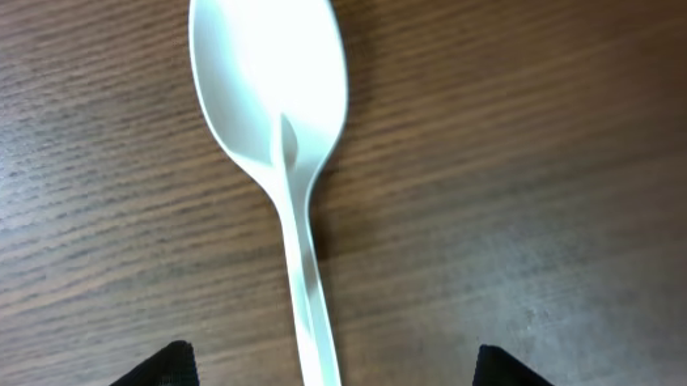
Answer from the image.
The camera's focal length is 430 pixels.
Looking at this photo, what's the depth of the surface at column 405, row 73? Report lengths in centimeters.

Close to 11.9 cm.

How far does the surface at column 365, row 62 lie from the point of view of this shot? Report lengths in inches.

4.6 in or so.

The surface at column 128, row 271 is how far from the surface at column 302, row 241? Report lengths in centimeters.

Roughly 5.3 cm.

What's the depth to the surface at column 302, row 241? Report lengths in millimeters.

I'd estimate 119 mm.

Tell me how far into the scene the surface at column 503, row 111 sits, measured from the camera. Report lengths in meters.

Maybe 0.124 m.

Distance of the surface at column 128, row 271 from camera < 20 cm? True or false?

True.

